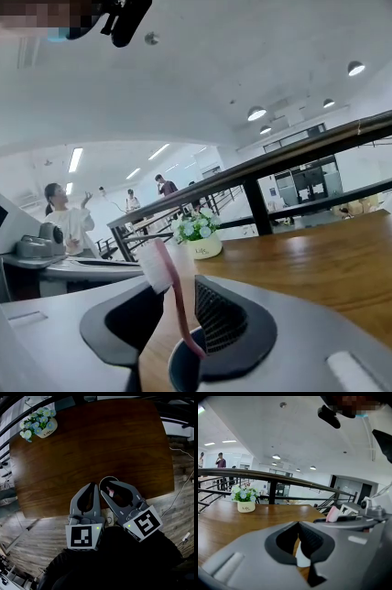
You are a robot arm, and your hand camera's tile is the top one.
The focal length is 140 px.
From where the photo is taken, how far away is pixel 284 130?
532.0 cm

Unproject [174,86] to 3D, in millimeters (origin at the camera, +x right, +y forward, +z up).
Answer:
(-420, 2635, 2455)

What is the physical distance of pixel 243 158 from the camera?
257.12 inches

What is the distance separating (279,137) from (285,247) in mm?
6862

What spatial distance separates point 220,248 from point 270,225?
220mm

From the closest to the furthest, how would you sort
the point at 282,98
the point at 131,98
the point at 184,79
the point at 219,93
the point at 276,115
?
the point at 131,98 < the point at 184,79 < the point at 219,93 < the point at 282,98 < the point at 276,115

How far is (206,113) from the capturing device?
385.6cm

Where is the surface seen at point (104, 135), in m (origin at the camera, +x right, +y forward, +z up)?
(-1.287, 1.661, 0.903)

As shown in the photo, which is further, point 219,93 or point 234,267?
point 219,93

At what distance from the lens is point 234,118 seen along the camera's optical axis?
187.20 inches

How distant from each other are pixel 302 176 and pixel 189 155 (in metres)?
4.95

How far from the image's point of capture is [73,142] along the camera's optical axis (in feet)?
4.39

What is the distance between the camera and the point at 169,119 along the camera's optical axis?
8.803 ft

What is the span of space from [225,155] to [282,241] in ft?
17.48

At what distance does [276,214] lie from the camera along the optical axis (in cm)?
51.6

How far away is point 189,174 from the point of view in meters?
5.48

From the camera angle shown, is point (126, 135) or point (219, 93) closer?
point (126, 135)

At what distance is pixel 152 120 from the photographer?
2334 mm

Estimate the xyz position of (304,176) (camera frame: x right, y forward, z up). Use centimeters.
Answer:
(470.6, 527.6, 88.8)

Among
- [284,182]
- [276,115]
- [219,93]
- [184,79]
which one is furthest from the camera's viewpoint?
[284,182]

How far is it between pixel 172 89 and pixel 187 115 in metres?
0.71

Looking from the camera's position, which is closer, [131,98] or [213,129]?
[131,98]

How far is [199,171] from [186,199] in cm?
474.7
